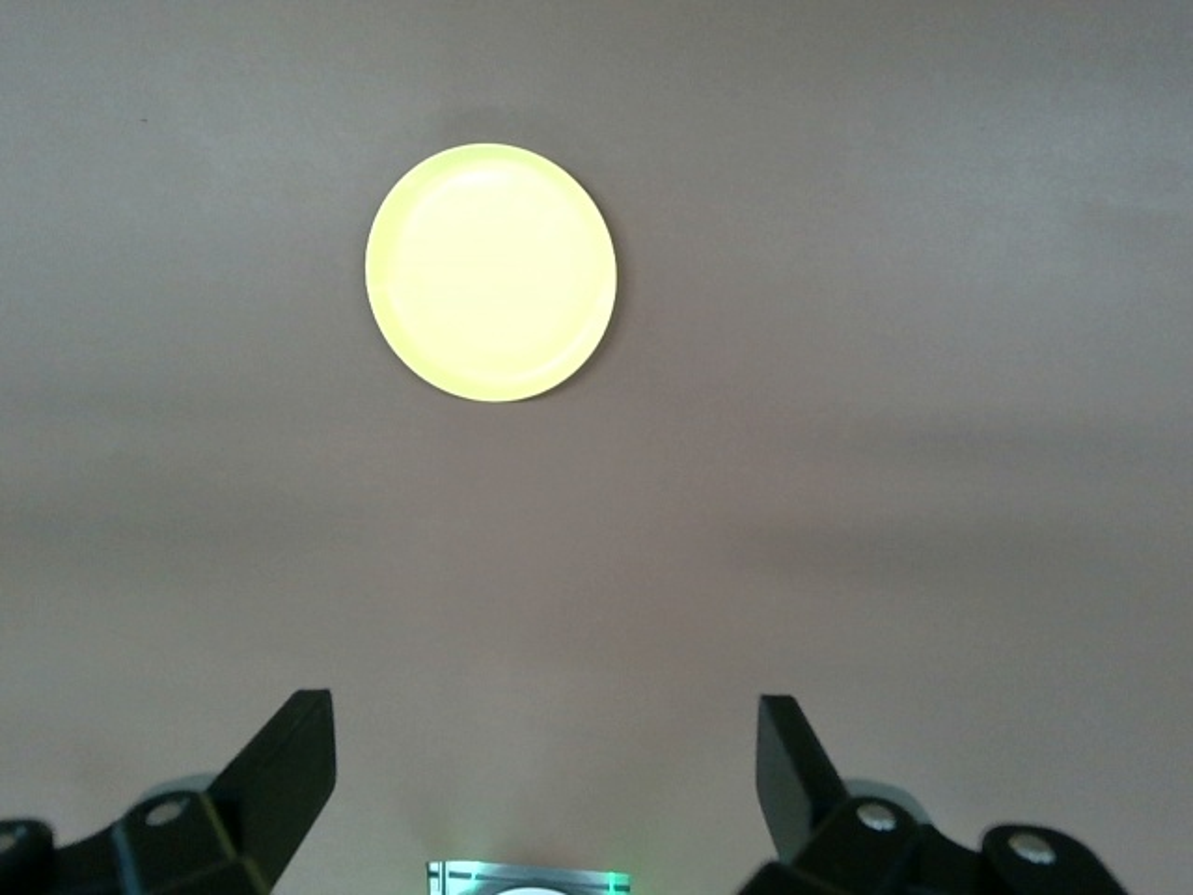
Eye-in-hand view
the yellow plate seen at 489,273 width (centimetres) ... 18.6
